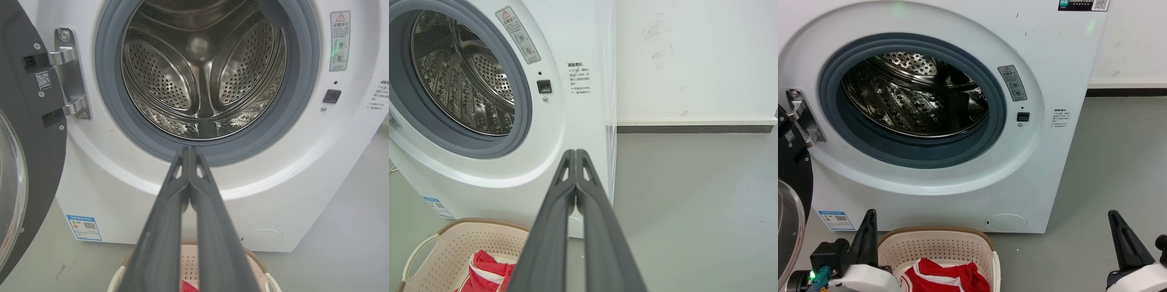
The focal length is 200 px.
(1) Depth comparison between point x=518, y=85 and point x=463, y=172: which is farther?
Solution: Point x=463, y=172.
(2) Depth comparison between point x=710, y=221 and the basket at x=448, y=247: which is farther?
Solution: Point x=710, y=221.
(3) Depth comparison between the clothes at x=487, y=272 and point x=683, y=10: which is farther?
Solution: Point x=683, y=10.
(4) Depth comparison between point x=750, y=224 and point x=445, y=229: which is farther?
Solution: Point x=750, y=224.
(5) Range to point x=664, y=26 (inches)?
Solution: 29.1 inches.
